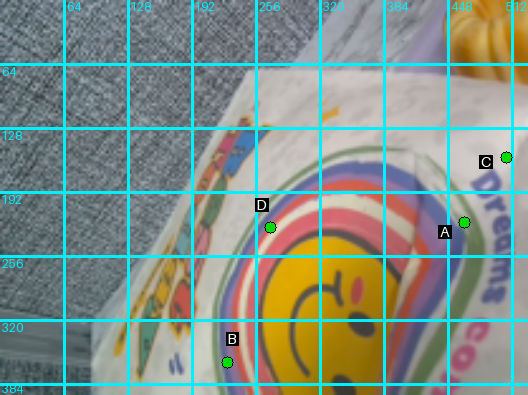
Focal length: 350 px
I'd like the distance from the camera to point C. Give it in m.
0.075 m.

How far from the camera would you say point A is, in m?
0.076 m.

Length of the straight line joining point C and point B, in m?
0.116 m.

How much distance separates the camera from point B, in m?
0.136 m.

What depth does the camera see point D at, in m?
0.144 m.

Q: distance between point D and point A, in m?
0.082 m.

